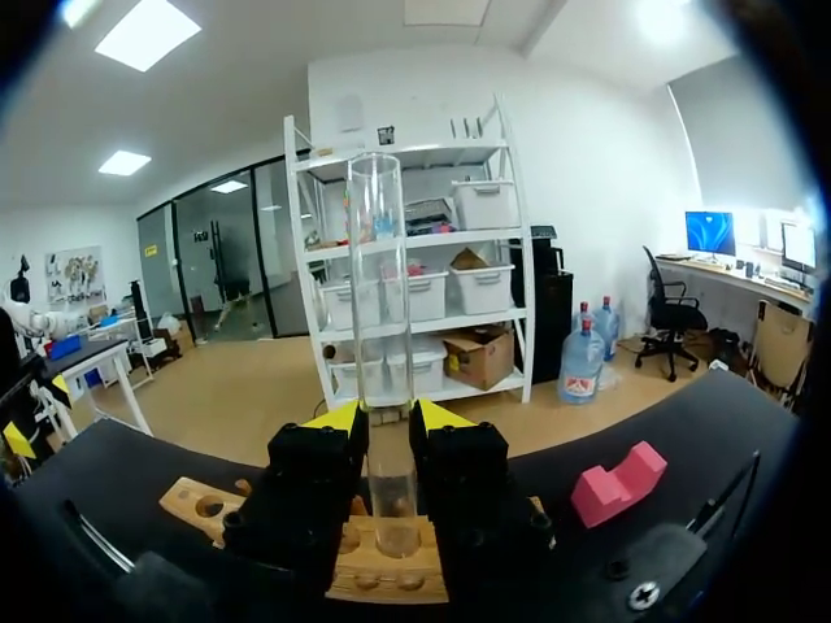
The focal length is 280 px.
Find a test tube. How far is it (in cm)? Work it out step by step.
Pixel: (373, 182)
Edge pixels: (355, 357), (410, 354)
Size in pixels = √((410 - 355)² + (357 - 354)²) = 55 px
Actual size ≈ 2.1 cm
Distance = focal length × actual size / size in pixels = 280 × 2.1 / 55 = 10.7 cm
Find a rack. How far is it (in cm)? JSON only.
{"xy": [333, 165], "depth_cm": 129.5}
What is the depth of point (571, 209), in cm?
162.8
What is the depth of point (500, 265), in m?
1.359
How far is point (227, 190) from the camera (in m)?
2.922
